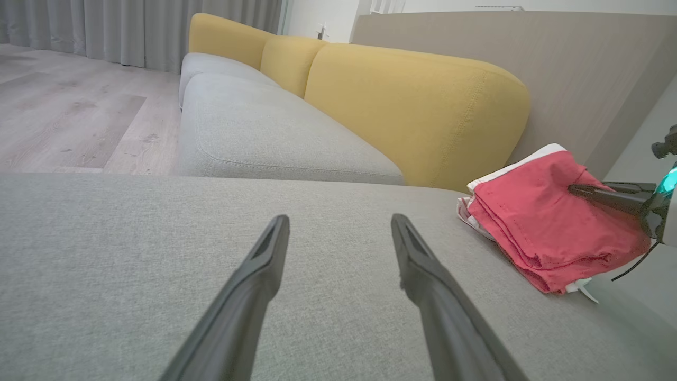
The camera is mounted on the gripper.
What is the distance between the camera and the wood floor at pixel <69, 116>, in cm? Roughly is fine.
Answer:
120 cm
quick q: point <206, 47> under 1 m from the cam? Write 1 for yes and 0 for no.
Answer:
0
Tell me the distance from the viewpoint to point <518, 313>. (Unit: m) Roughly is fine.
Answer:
0.25 m
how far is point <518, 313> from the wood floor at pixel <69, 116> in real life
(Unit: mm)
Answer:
1840 mm
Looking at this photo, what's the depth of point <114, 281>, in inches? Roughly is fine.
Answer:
6 in
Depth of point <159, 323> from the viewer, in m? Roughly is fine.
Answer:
0.15 m
